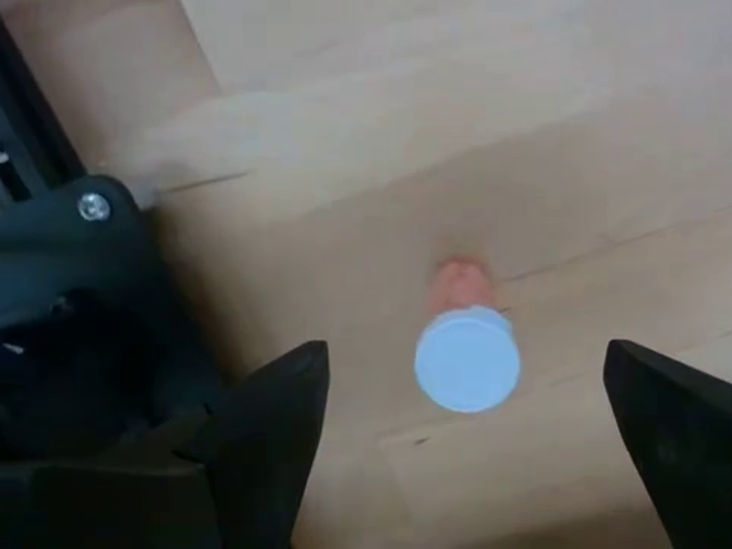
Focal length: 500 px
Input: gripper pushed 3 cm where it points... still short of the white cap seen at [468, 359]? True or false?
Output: false
